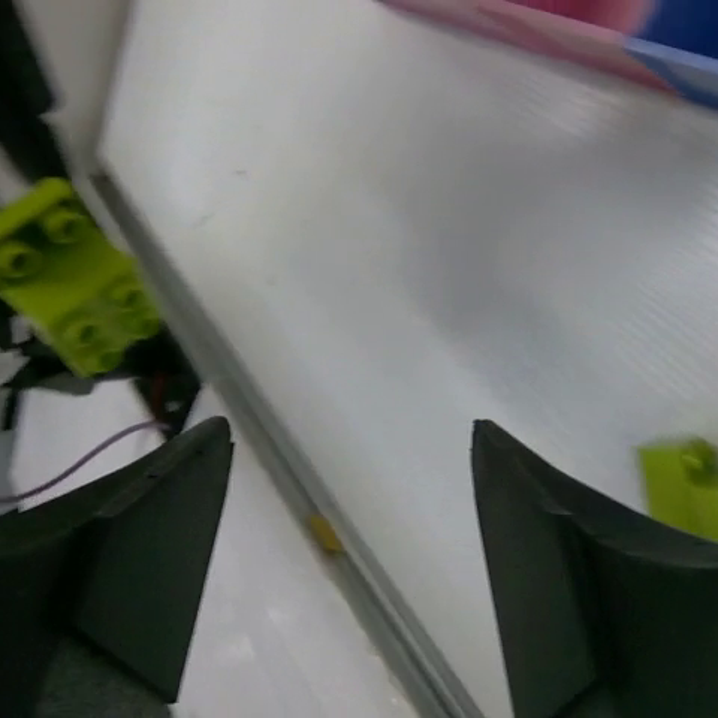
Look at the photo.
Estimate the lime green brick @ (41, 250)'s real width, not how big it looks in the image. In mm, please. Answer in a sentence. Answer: The lime green brick @ (41, 250) measures 30 millimeters across.
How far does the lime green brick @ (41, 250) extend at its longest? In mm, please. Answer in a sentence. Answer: The true length of the lime green brick @ (41, 250), not its pixel size, is 49 millimeters.
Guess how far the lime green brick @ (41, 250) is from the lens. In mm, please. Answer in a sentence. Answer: The camera is separated from the lime green brick @ (41, 250) by 160 millimeters.
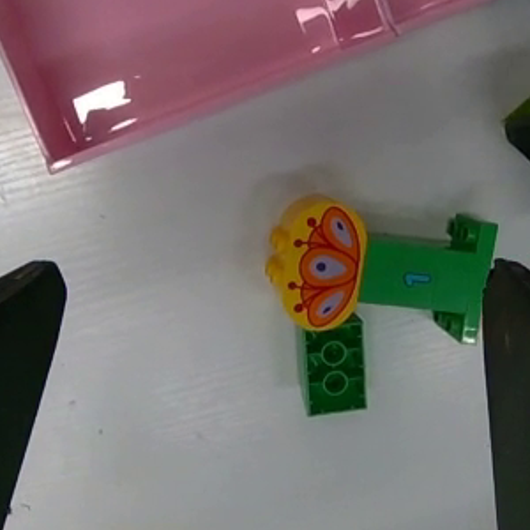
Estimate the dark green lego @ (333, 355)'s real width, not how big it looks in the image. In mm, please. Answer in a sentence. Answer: The dark green lego @ (333, 355) measures 33 millimeters across.
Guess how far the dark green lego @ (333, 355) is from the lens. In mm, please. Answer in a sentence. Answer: The camera is separated from the dark green lego @ (333, 355) by 357 millimeters.
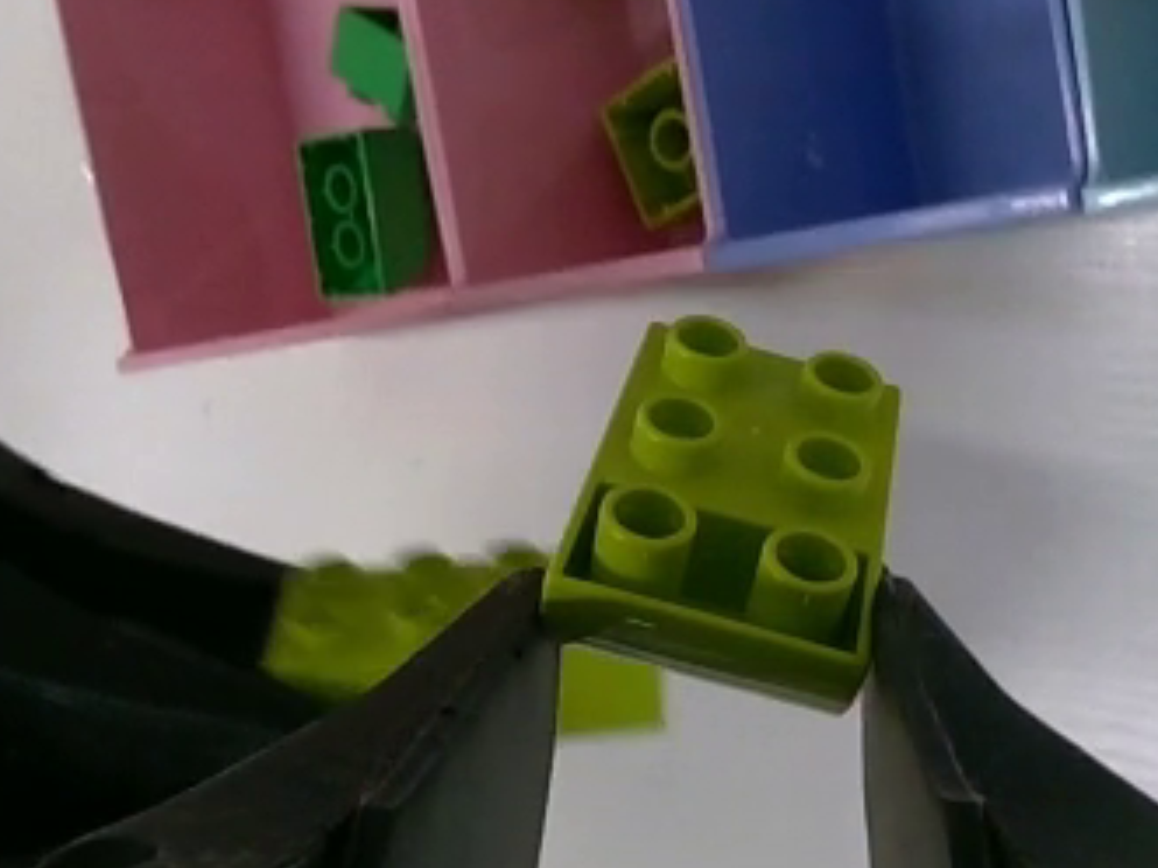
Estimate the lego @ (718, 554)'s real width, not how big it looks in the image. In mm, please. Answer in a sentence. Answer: The lego @ (718, 554) measures 31 millimeters across.
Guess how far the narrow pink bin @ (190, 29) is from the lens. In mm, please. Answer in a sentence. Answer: The camera is separated from the narrow pink bin @ (190, 29) by 411 millimeters.
